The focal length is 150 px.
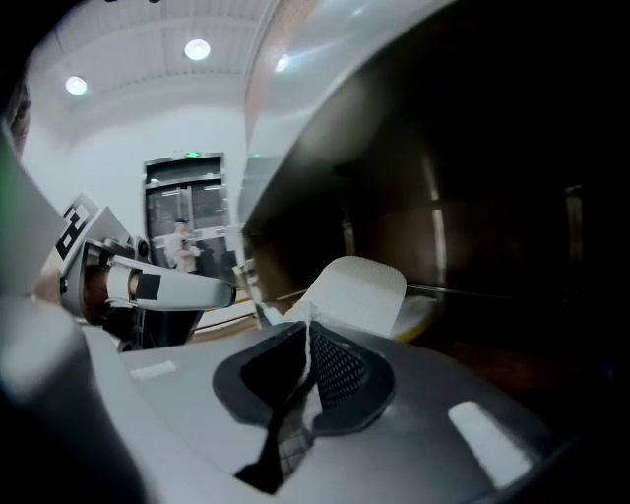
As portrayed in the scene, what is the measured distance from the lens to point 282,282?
19.67 inches

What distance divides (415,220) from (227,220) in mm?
3522

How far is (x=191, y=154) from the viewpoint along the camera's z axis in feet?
8.064

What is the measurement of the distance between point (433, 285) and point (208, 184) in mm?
4090

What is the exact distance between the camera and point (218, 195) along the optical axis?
3018 mm

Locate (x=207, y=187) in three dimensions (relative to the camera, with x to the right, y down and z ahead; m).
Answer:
(-2.421, -1.453, 2.883)

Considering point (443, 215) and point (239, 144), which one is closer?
point (443, 215)

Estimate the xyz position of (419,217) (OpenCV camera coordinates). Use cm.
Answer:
(31.1, -9.7, 37.4)

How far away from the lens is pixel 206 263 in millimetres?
2920

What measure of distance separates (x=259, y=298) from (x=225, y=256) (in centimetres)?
321.7

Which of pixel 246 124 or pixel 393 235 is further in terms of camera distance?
pixel 246 124

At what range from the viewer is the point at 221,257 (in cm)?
308.9

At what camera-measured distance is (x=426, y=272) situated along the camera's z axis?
381 mm

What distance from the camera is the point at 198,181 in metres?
2.679

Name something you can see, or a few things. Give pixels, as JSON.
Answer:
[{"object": "white slipper", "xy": [360, 289]}]

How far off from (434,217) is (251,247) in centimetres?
54.1

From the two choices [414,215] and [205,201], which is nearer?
[414,215]

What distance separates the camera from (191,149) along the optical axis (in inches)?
96.76
